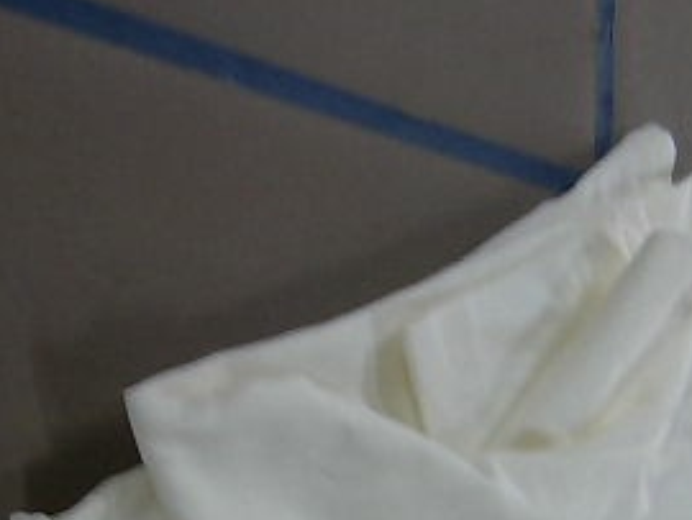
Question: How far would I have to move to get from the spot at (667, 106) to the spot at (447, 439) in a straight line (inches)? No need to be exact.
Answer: Approximately 7 in.

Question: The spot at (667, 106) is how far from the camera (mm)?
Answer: Approximately 467 mm.

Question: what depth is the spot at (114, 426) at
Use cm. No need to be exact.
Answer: Approximately 30 cm.

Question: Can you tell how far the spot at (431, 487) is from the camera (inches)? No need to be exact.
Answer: Approximately 13 in.

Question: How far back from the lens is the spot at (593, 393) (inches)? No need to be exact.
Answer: Approximately 15 in.

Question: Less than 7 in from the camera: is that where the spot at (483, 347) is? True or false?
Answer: False.

